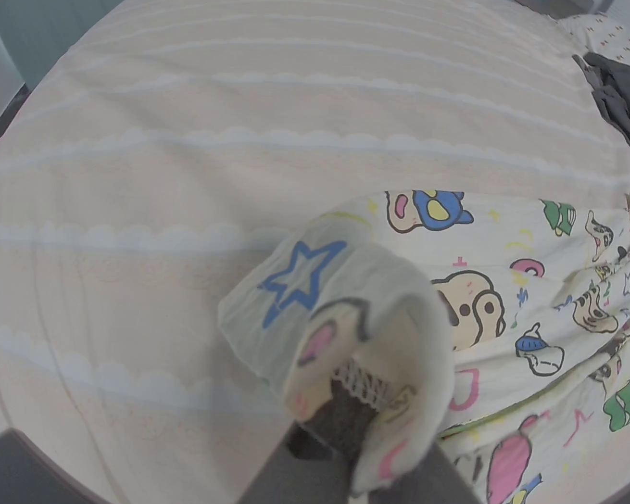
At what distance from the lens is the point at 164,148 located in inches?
6.18

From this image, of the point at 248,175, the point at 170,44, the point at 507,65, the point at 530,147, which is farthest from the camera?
the point at 507,65

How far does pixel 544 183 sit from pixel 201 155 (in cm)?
27.5

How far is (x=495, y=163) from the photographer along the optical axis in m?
0.160

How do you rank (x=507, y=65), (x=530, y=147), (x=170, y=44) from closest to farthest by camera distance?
1. (x=530, y=147)
2. (x=170, y=44)
3. (x=507, y=65)

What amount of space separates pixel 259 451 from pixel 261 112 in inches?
8.12

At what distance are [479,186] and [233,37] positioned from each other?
294mm

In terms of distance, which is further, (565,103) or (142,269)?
(565,103)

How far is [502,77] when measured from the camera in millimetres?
220

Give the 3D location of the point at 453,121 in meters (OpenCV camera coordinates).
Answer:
(0.116, -0.112, 0.175)

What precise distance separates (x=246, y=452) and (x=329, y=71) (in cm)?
27.4

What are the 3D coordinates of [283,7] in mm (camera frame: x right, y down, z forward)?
(-59, -335, 255)

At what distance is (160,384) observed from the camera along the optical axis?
10.7 centimetres

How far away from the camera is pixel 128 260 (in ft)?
0.425

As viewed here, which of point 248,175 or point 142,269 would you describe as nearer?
point 142,269

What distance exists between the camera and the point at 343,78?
18.9cm

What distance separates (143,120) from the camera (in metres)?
0.168

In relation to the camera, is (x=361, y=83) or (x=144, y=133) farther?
(x=361, y=83)

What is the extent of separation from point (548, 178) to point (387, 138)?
6.27 inches

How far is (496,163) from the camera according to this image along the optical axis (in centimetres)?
16.0

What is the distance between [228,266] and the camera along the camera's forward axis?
0.129 meters

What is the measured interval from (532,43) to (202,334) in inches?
29.69

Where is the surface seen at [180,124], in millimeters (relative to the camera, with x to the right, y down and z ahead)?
(-104, -92, 165)
